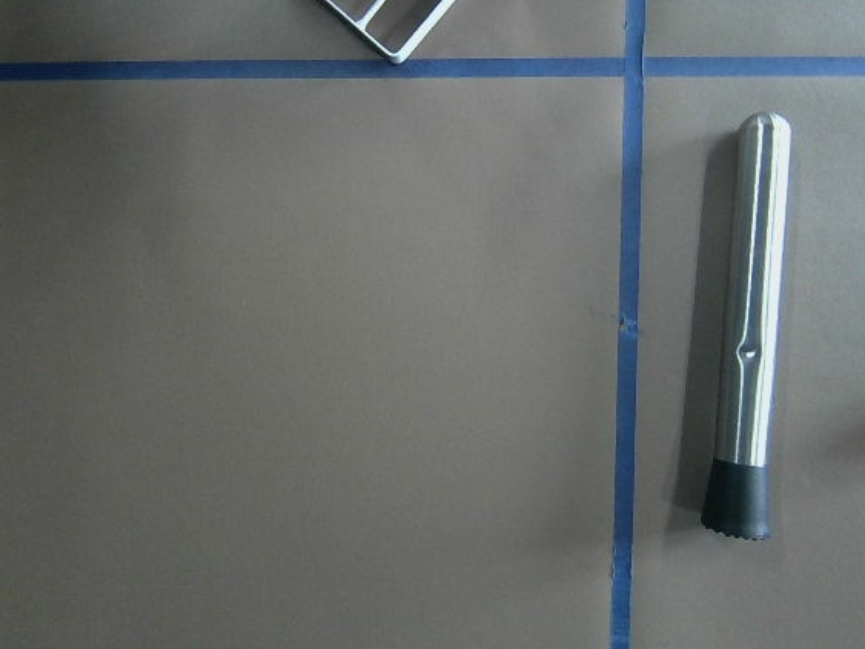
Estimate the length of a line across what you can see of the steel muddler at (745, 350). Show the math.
True size ≈ 20.8 cm
Edges: (734, 536), (760, 113)
Size in pixels = √((760 − 734)² + (536 − 113)²) = 424 px
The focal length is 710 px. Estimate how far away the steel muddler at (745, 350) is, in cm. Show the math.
Distance = focal length × true size / size in pixels = 710 × 20.8 / 424 = 34.8 cm
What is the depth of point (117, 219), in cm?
39.5
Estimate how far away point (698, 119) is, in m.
0.370
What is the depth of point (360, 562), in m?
0.388
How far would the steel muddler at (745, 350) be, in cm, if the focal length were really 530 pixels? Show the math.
Distance = focal length × true size / size in pixels = 530 × 20.8 / 424 = 26.0 cm
